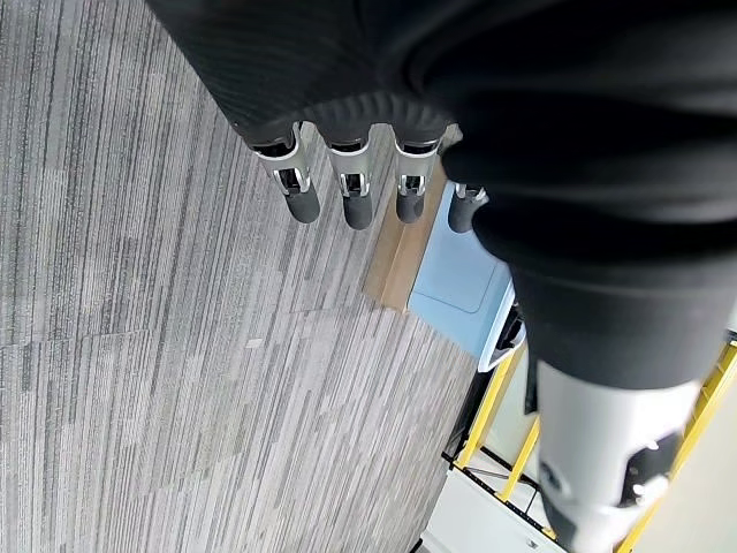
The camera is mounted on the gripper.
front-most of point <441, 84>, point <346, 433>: point <441, 84>
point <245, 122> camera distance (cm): 9.5
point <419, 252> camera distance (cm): 97.5
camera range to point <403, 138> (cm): 12.8
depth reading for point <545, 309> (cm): 6.4
